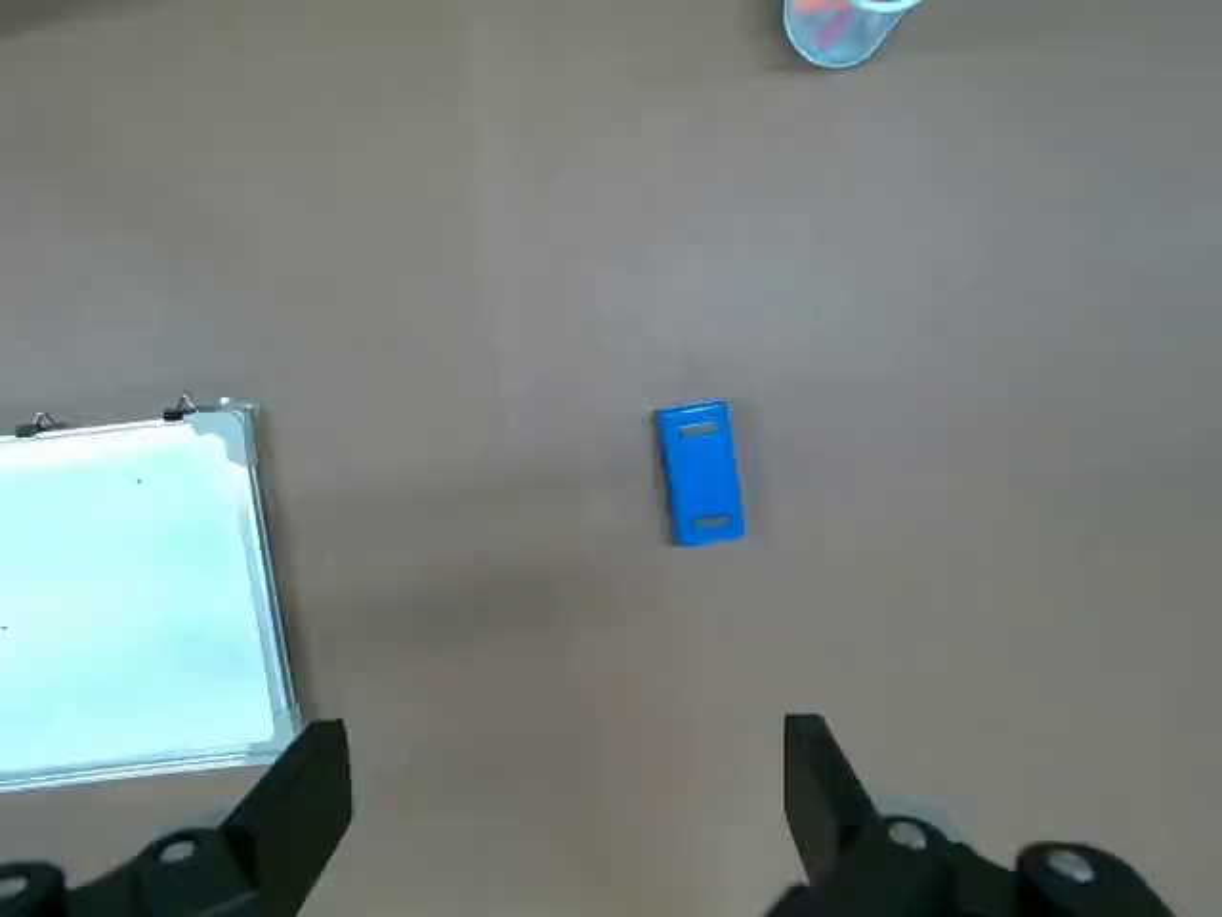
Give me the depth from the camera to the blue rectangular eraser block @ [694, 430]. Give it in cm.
Around 56.5 cm.
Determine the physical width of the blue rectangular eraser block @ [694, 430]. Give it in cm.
Around 5.4 cm.
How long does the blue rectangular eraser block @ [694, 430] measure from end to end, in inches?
Around 4.3 in.
